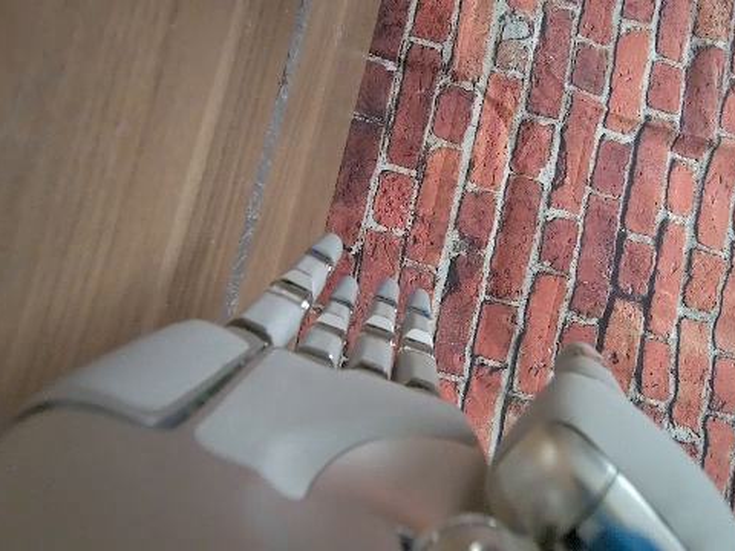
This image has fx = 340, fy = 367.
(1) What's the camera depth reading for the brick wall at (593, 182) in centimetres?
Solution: 52.2cm
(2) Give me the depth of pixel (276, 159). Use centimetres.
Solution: 29.6cm
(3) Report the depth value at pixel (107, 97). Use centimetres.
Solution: 13.6cm
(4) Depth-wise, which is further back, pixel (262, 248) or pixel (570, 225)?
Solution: pixel (570, 225)
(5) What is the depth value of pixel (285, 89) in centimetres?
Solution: 28.0cm
